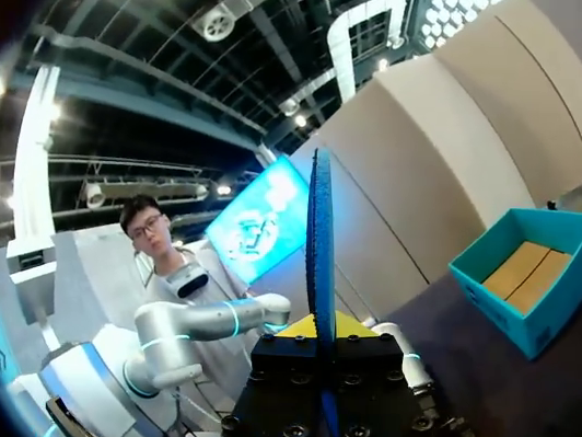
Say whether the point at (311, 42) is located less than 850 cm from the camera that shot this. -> yep
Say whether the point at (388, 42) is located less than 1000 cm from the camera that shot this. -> yep
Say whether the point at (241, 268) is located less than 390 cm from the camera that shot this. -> yep
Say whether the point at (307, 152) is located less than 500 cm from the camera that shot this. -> yep
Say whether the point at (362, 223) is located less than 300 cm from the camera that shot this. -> yep
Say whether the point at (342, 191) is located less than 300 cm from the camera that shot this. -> yep
